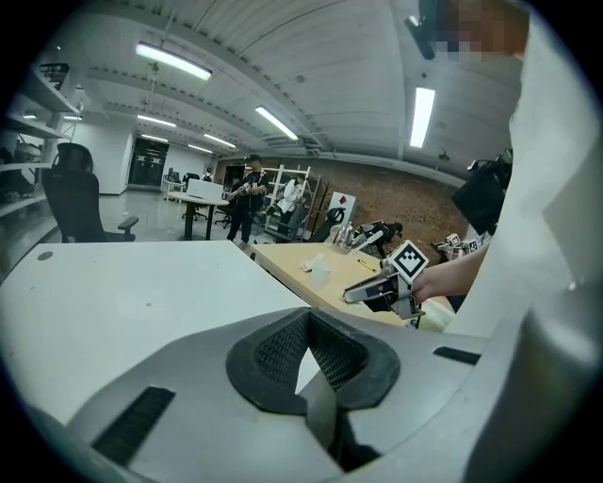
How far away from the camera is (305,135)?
3.227 m

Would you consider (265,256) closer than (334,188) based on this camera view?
Yes

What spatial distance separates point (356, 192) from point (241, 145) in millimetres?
4322

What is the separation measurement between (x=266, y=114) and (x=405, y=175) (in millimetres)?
3316

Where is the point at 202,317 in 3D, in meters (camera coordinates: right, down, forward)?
(-0.195, 0.148, 0.215)

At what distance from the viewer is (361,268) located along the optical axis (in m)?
0.779

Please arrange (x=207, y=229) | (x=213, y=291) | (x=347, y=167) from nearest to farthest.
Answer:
(x=213, y=291), (x=207, y=229), (x=347, y=167)

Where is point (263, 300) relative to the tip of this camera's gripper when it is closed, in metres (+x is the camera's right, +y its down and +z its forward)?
(-0.110, 0.095, 0.213)

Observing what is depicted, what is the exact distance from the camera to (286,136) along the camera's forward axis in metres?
3.421

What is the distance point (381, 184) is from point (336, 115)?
185.4cm

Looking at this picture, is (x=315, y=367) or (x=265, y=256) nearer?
(x=315, y=367)

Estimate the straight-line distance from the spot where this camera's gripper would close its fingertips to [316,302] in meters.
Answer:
0.348

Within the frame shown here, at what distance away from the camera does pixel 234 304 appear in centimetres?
28.0

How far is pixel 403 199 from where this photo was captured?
2881 millimetres

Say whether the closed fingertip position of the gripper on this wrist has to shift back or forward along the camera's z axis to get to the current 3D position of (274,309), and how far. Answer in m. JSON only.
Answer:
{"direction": "forward", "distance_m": 0.195}

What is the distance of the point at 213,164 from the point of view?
4.968 meters

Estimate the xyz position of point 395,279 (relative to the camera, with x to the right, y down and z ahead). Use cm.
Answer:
(18.5, 8.3, 26.0)

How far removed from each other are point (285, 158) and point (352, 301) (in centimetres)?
500.8

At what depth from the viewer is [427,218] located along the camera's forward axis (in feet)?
8.677

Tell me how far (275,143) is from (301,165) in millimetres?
1051

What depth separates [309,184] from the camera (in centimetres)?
377.4

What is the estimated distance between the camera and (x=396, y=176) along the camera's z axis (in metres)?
2.942

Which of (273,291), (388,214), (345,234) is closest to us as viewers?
(273,291)

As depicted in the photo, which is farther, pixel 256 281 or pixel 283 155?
pixel 283 155

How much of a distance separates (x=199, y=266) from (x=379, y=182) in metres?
3.780

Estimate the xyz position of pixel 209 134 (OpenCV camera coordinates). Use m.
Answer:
(-3.214, -3.528, 3.603)

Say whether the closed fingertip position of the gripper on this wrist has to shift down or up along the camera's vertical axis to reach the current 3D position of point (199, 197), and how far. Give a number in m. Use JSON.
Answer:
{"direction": "up", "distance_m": 0.672}
